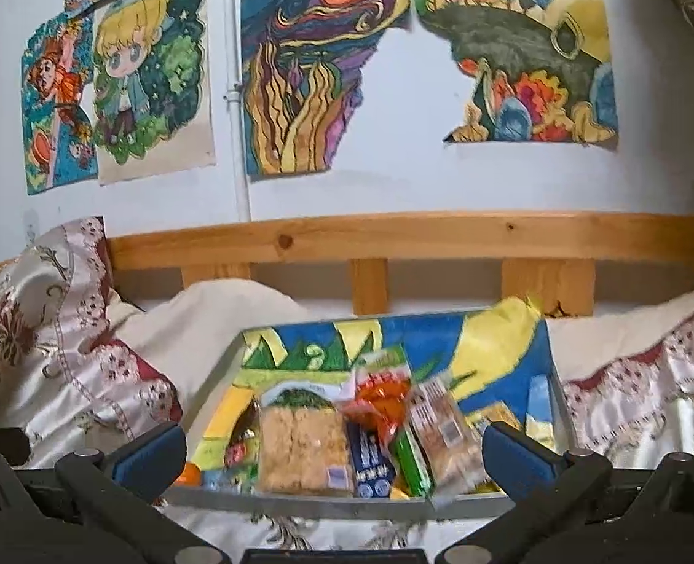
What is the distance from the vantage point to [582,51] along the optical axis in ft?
1.619

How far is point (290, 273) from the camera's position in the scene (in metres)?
0.618

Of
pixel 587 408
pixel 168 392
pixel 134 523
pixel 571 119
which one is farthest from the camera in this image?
pixel 571 119

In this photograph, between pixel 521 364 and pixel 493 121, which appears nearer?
pixel 521 364

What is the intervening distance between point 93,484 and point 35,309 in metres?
0.563

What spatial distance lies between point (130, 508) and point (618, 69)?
0.663m

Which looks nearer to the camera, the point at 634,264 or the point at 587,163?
the point at 634,264

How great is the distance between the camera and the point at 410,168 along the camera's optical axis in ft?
1.970

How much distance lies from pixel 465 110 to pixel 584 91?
0.167 metres

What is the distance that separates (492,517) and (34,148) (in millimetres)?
1019

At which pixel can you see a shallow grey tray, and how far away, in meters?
[329, 504], 0.310 meters

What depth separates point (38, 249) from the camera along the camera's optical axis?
53.4cm

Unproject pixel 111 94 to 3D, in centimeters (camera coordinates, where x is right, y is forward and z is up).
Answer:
(-41.5, 69.6, 34.2)

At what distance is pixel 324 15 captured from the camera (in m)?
0.576

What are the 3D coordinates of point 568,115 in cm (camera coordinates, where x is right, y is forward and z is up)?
(28.9, 52.4, 22.2)

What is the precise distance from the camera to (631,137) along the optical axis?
50.4cm

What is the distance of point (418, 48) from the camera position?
0.558 meters

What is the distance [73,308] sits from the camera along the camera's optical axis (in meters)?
0.559
